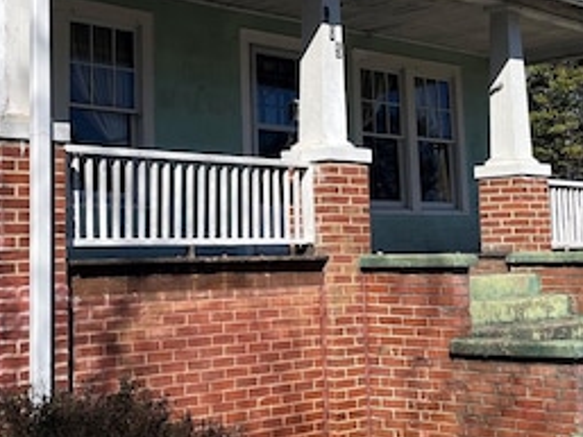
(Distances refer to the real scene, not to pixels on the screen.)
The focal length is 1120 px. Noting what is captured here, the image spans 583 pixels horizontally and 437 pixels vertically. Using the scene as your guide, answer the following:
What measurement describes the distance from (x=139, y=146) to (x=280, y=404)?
3.20m

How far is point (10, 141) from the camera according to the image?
6516 mm

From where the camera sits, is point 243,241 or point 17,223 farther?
point 243,241

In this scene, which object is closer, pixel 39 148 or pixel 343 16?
pixel 39 148

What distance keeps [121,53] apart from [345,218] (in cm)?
295

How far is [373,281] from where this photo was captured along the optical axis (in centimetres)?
854

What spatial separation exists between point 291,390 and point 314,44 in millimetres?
2695

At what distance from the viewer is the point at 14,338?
21.2 ft

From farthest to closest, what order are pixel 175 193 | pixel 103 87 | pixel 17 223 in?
1. pixel 103 87
2. pixel 175 193
3. pixel 17 223

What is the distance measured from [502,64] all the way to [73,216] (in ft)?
17.1

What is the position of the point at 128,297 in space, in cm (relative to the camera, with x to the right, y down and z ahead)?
(-105, 51, 718)

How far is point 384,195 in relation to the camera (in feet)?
43.5

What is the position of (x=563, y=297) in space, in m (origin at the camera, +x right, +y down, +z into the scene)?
(2.18, 0.63, 9.33)

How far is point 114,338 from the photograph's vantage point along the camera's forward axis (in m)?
7.09

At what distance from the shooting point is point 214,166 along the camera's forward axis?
26.6 ft

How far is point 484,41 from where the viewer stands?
44.8 ft

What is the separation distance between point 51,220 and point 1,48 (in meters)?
1.09

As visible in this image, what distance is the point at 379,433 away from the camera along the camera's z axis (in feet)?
27.6

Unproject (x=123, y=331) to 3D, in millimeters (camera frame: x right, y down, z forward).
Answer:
(-1070, 720, 7146)

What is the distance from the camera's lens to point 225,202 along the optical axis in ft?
26.6

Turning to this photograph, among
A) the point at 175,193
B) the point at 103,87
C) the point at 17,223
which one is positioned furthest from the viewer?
the point at 103,87

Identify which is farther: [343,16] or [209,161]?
[343,16]

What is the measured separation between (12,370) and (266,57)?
5.99 metres
